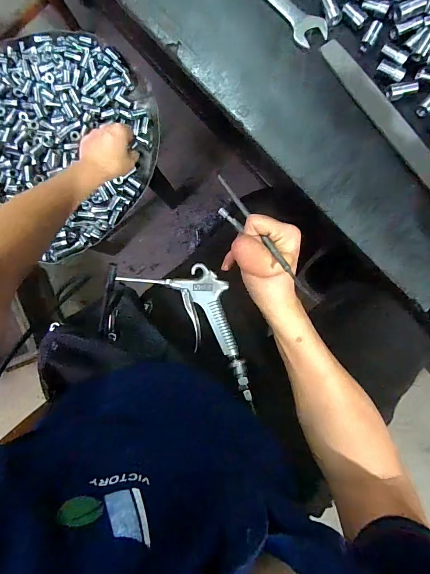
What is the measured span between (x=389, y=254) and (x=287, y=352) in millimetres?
141

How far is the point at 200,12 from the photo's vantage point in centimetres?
33.8

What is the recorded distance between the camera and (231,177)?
0.897 meters

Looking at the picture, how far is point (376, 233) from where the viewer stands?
33.5 cm

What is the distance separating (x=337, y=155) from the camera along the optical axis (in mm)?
333

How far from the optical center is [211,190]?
3.069 ft

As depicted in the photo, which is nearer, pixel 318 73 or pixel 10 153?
pixel 318 73

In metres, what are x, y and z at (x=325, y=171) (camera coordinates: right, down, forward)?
(0.112, -0.118, 0.336)

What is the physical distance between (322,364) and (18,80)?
0.646 meters

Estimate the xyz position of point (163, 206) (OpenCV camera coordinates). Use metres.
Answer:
(-0.142, -0.224, 0.911)

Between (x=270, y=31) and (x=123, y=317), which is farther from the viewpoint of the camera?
(x=123, y=317)

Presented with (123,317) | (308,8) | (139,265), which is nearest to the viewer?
(308,8)

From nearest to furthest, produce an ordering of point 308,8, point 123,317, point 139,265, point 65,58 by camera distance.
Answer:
point 308,8
point 123,317
point 65,58
point 139,265

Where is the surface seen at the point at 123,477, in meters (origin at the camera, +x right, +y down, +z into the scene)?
(-0.050, 0.103, 0.194)

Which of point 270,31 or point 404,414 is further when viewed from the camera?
point 404,414

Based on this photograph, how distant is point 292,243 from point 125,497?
9.41 inches

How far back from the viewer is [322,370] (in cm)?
35.3

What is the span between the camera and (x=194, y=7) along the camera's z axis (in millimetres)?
338

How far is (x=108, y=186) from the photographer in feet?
1.737

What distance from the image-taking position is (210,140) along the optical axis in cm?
89.0

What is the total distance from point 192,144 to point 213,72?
0.589 meters

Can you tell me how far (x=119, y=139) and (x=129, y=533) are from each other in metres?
0.442

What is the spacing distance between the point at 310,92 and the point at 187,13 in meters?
0.159
